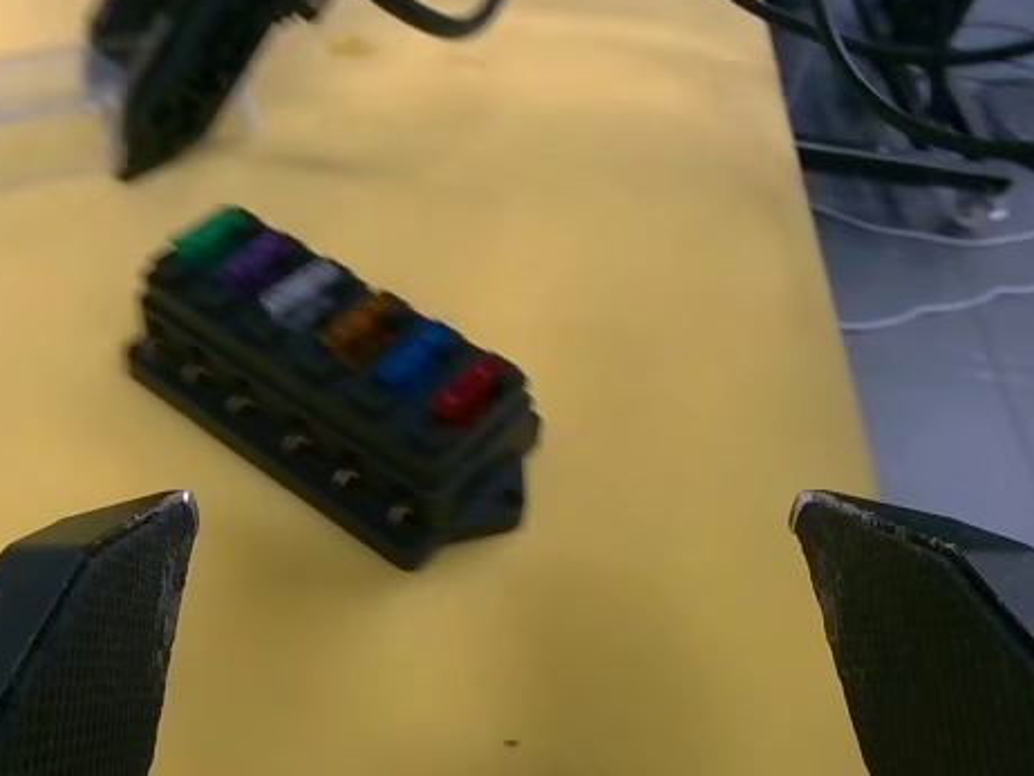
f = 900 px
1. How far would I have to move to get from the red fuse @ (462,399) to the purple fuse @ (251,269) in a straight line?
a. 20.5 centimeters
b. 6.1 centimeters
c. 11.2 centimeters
b
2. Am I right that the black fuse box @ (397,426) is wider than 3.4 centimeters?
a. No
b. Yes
b
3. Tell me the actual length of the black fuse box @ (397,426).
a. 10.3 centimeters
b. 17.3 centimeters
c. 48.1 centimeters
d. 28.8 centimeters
a
